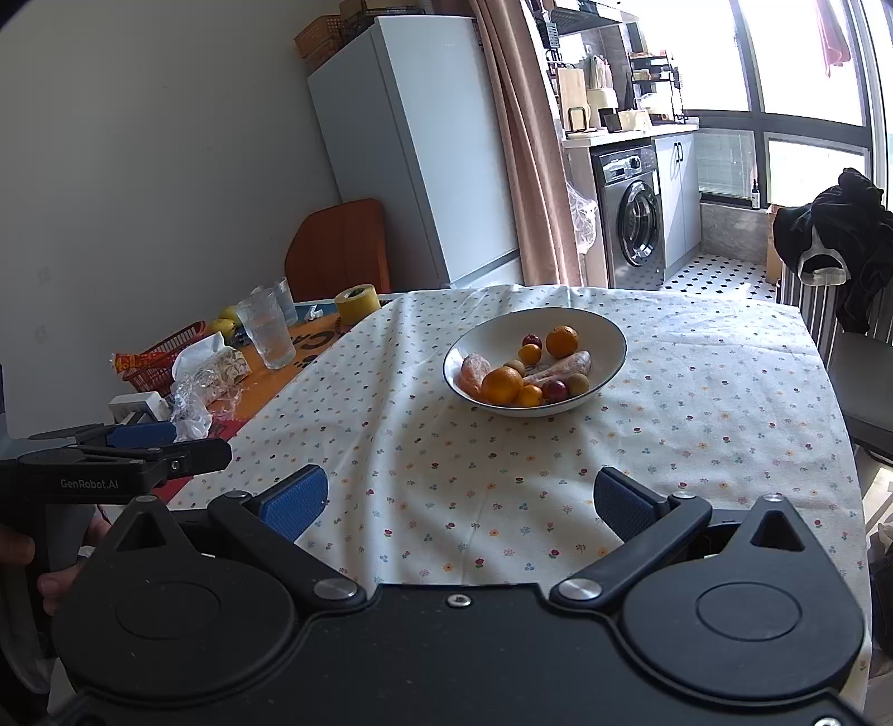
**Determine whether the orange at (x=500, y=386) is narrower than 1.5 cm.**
no

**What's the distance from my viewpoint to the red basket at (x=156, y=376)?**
approx. 68.5 cm

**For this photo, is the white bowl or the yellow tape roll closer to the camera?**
the white bowl

